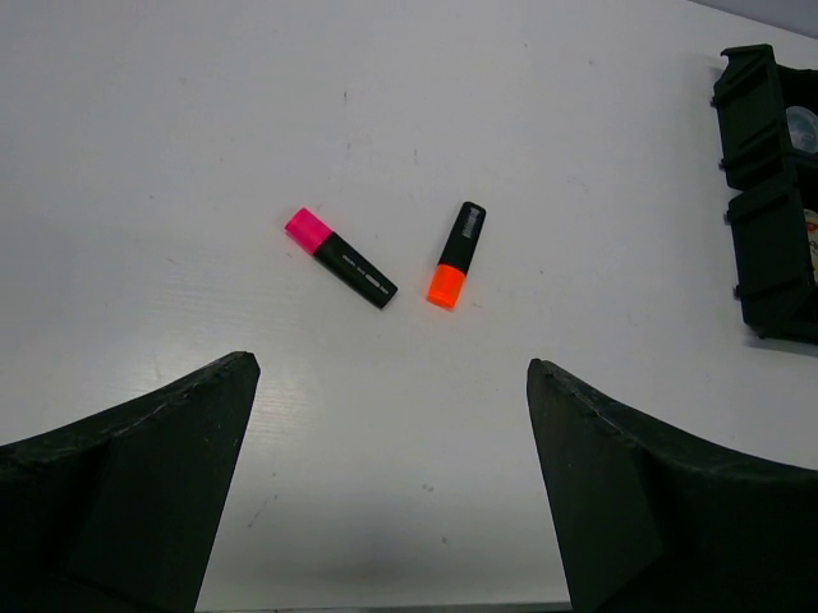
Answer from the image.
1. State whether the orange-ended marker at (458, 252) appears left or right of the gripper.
right
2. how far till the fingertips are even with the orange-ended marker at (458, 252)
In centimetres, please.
around 23.6 centimetres
